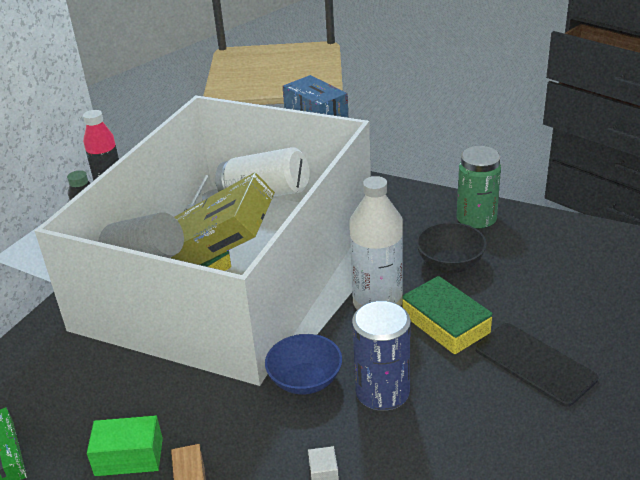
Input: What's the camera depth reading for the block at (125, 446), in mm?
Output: 899 mm
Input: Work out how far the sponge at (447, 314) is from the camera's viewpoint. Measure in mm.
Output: 1056 mm
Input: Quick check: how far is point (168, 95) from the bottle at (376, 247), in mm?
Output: 2779 mm
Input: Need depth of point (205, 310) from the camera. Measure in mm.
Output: 979 mm
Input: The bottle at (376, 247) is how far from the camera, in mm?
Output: 1044 mm
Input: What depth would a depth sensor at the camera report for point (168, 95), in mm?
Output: 3638 mm
